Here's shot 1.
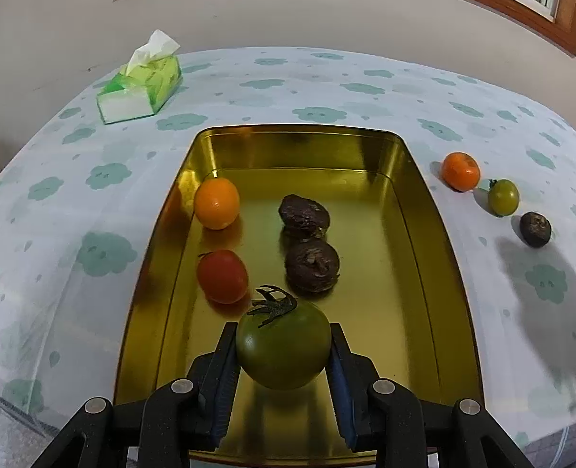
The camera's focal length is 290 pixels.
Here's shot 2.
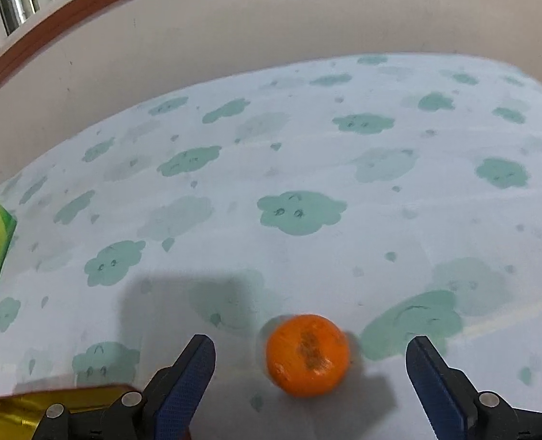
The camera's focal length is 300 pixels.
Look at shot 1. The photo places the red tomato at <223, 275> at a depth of 0.170 metres.
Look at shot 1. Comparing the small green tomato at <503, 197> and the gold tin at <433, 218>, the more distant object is the small green tomato.
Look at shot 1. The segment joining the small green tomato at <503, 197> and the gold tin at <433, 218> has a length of 0.124 metres.
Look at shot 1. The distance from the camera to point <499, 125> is 0.383 metres.
